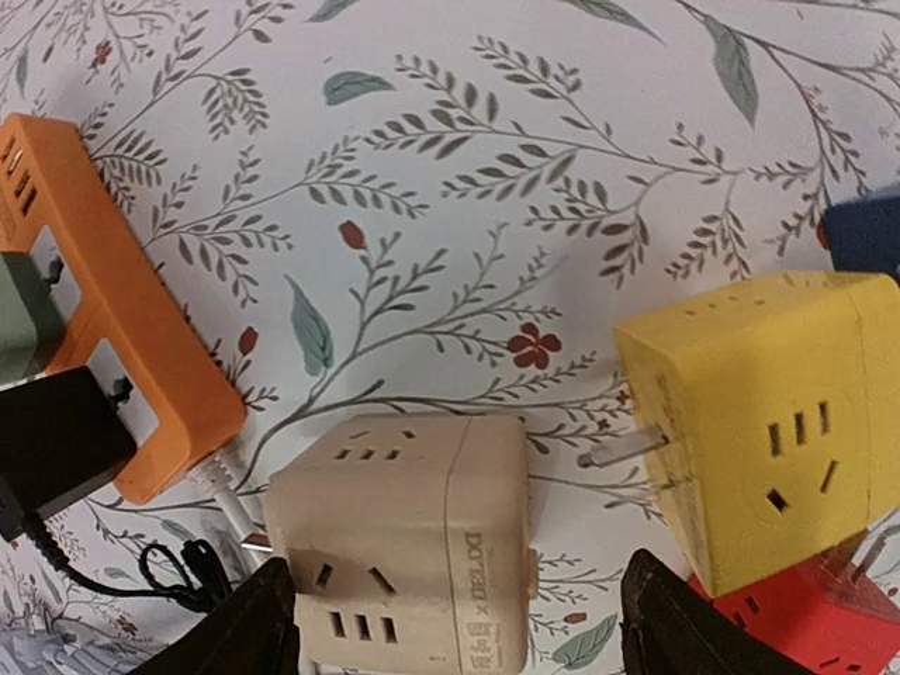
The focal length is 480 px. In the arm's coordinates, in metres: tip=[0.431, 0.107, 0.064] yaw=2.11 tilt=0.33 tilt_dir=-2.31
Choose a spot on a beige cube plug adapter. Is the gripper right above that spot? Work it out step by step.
Beige cube plug adapter: pixel (408, 540)
Going straight down, the gripper lands at: (457, 582)
Offset right in the picture ≈ -0.009 m
Offset up in the picture ≈ 0.011 m
Picture right, in the arm's axes = (cos(yaw), sin(yaw)) = (cos(2.11), sin(2.11)) = (-0.513, 0.858)
Picture up, in the arm's axes = (-sin(yaw), cos(yaw)) = (-0.858, -0.513)
Move = offset right × picture right + offset up × picture up = -0.009 × (-0.513, 0.858) + 0.011 × (-0.858, -0.513) = (-0.005, -0.013) m
Goal = tip + move = (0.431, 0.107) + (-0.005, -0.013) = (0.426, 0.094) m
Length of the move = √((-0.005)² + (-0.013)²) = 0.014 m
Lined up (within 0.02 m)? 0.014 < 0.02, so yes
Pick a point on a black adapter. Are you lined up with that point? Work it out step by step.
Black adapter: pixel (56, 436)
Going straight down, the gripper lands at: (457, 582)
Offset right in the picture ≈ -0.115 m
Offset up in the picture ≈ 0.024 m
Picture right, in the arm's axes = (cos(yaw), sin(yaw)) = (cos(2.11), sin(2.11)) = (-0.513, 0.858)
Picture up, in the arm's axes = (-sin(yaw), cos(yaw)) = (-0.858, -0.513)
Move = offset right × picture right + offset up × picture up = -0.115 × (-0.513, 0.858) + 0.024 × (-0.858, -0.513) = (0.038, -0.111) m
Goal = tip + move = (0.431, 0.107) + (0.038, -0.111) = (0.469, -0.004) m
Length of the move = √(0.038² + (-0.111)²) = 0.117 m
Lined up (within 0.02 m)? 0.117 ≥ 0.02, so no
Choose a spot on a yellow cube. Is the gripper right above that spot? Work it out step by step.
Yellow cube: pixel (772, 422)
Going straight down, the gripper lands at: (457, 582)
Offset right in the picture ≈ 0.064 m
Offset up in the picture ≈ 0.035 m
Picture right, in the arm's axes = (cos(yaw), sin(yaw)) = (cos(2.11), sin(2.11)) = (-0.513, 0.858)
Picture up, in the arm's axes = (-sin(yaw), cos(yaw)) = (-0.858, -0.513)
Move = offset right × picture right + offset up × picture up = 0.064 × (-0.513, 0.858) + 0.035 × (-0.858, -0.513) = (-0.063, 0.037) m
Goal = tip + move = (0.431, 0.107) + (-0.063, 0.037) = (0.368, 0.144) m
Length of the move = √((-0.063)² + 0.037²) = 0.073 m
Lined up (within 0.02 m)? 0.073 ≥ 0.02, so no
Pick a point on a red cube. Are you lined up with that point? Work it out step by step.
Red cube: pixel (809, 633)
Going straight down, the gripper lands at: (457, 582)
Offset right in the picture ≈ 0.094 m
Offset up in the picture ≈ -0.027 m
Picture right, in the arm's axes = (cos(yaw), sin(yaw)) = (cos(2.11), sin(2.11)) = (-0.513, 0.858)
Picture up, in the arm's axes = (-sin(yaw), cos(yaw)) = (-0.858, -0.513)
Move = offset right × picture right + offset up × picture up = 0.094 × (-0.513, 0.858) + (-0.027) × (-0.858, -0.513) = (-0.025, 0.095) m
Goal = tip + move = (0.431, 0.107) + (-0.025, 0.095) = (0.406, 0.202) m
Length of the move = √((-0.025)² + 0.095²) = 0.098 m
Lined up (within 0.02 m)? 0.098 ≥ 0.02, so no
